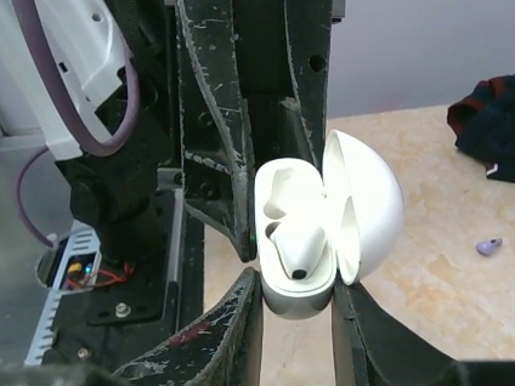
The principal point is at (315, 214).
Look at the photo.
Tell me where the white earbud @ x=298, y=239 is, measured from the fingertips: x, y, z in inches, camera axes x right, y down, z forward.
(0.0, -0.5, -1.0)

